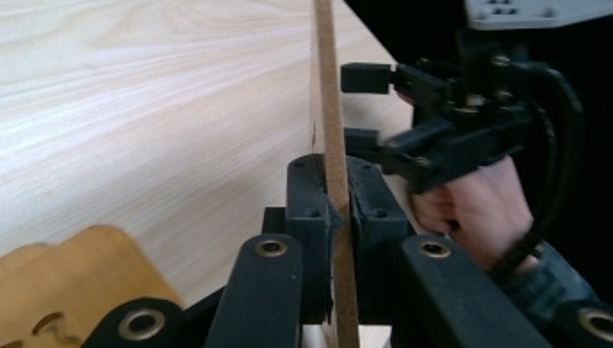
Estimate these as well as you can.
Relative to the camera, is the spot at x=214, y=165 nearer than the spot at x=59, y=343? Yes or no?
no
What's nearer the camera in this picture, the spot at x=314, y=168 or the spot at x=175, y=15? Reply in plain English.
The spot at x=314, y=168, by the look of it.
how far behind the spot at x=462, y=163, depth-wise, is the spot at x=218, y=72? Roughly is fine. Reply in plain English.
The gap is 4cm.
How far is the spot at x=432, y=215 from where the picture was taken? Roughly is fine. Reply in plain English.
The depth is 29cm.
Any idea how far the spot at x=462, y=163 is from the spot at x=59, y=343? Roughly is fine. Reply in plain English.
Around 21cm, point to point.
